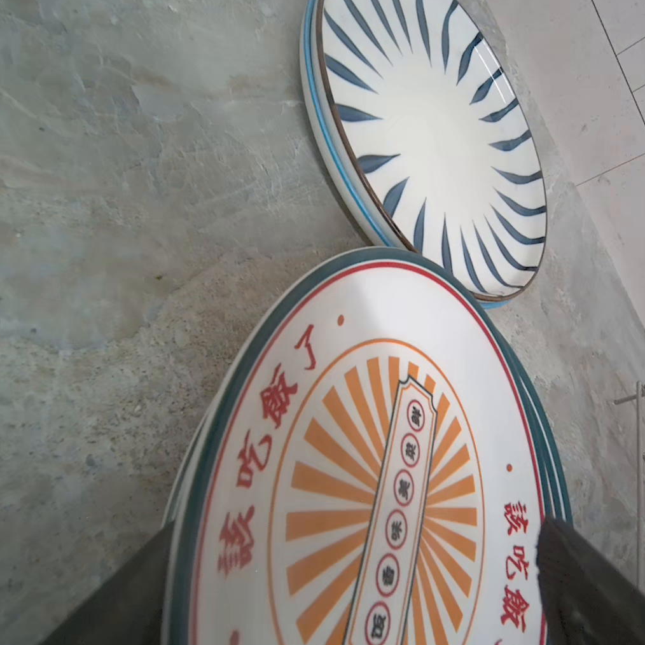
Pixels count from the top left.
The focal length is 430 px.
Prompt: How far left or right should I steer the arm to line up with the white plate near <431, 133>?
a) 42 millimeters left b) 42 millimeters right
Response: b

Prompt: Operator here: in the gripper camera, should I jog up or down to aim at the white plate near <431, 133>?
a) down b) up
Response: b

